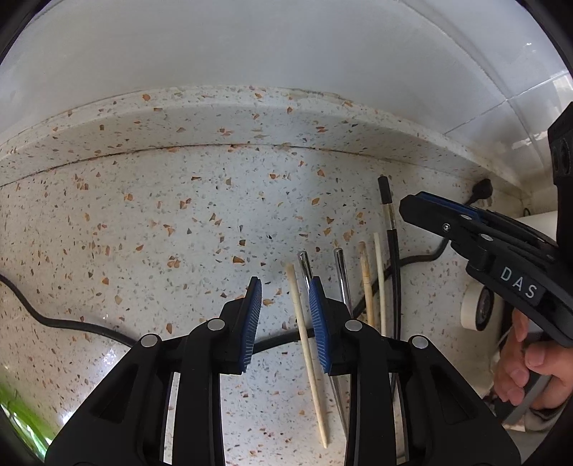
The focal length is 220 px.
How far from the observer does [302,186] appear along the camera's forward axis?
0.16 meters

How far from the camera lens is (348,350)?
0.218 ft

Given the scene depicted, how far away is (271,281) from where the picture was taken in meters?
0.14

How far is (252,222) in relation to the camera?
0.14 m

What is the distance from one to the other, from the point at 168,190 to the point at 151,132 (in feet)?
0.13

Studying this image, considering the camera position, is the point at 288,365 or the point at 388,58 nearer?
the point at 388,58

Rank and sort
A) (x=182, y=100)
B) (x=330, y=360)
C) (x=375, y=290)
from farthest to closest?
(x=375, y=290) > (x=182, y=100) > (x=330, y=360)

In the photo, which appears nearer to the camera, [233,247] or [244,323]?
[244,323]

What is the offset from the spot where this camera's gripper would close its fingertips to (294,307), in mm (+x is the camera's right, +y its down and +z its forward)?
(8, 15, 13)

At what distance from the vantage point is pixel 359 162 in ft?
0.57

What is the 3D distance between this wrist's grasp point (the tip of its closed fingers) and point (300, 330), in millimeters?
36

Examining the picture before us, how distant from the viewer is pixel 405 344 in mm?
66

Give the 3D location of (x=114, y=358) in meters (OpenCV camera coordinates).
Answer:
(-0.122, 0.091, 0.106)

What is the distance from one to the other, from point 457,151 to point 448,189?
65mm

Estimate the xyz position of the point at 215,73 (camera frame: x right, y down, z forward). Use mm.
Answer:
(-35, -84, 90)

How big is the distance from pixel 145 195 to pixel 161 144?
1.44 inches

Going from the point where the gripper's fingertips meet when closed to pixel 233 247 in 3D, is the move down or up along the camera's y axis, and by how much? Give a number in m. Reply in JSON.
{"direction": "up", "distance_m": 0.026}

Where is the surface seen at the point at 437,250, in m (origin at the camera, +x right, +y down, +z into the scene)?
(0.162, 0.017, 0.191)

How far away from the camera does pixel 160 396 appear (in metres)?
0.05

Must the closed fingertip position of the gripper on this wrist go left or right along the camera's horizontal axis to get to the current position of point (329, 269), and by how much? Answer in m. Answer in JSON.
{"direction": "right", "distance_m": 0.034}

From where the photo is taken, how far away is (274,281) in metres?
0.14

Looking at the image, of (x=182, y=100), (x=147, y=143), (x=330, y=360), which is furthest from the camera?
(x=147, y=143)

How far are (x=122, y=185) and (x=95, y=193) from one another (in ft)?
0.08

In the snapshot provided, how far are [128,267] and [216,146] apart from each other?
10.3 centimetres

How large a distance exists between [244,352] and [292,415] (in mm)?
126

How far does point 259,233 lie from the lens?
14.5cm
